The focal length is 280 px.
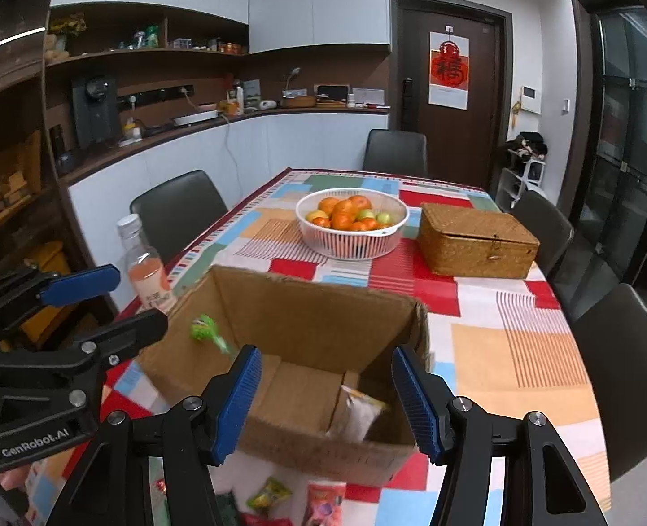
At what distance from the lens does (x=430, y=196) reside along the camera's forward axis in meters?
0.896

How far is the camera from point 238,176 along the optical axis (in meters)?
1.672

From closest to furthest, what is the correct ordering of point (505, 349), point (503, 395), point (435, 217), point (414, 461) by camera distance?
point (414, 461) < point (503, 395) < point (505, 349) < point (435, 217)

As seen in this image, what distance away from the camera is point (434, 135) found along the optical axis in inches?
80.31

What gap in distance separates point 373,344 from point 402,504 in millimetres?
188

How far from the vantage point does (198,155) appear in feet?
4.137

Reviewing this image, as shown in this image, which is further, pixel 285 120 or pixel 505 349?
pixel 285 120

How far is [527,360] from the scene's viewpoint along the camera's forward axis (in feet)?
1.090

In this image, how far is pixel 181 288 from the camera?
0.498 meters

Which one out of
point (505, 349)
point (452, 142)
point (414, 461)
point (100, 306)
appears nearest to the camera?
point (414, 461)

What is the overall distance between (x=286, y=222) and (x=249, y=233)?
0.106 metres

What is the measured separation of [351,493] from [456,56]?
8.535 ft

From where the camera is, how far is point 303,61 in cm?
178.0

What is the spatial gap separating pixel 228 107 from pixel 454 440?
195.5 centimetres

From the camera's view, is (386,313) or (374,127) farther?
(374,127)

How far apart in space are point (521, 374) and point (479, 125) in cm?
228.8

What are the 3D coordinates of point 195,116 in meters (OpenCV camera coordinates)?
(-0.674, -0.777, 1.202)

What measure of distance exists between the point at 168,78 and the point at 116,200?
3.534ft

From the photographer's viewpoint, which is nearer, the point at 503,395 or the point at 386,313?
the point at 386,313

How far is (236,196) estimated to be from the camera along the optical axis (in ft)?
5.539

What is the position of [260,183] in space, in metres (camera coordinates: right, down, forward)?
(-0.464, -0.590, 1.966)

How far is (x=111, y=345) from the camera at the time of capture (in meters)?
0.093

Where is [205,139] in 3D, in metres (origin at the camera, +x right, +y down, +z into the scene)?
(-0.631, -0.667, 1.282)
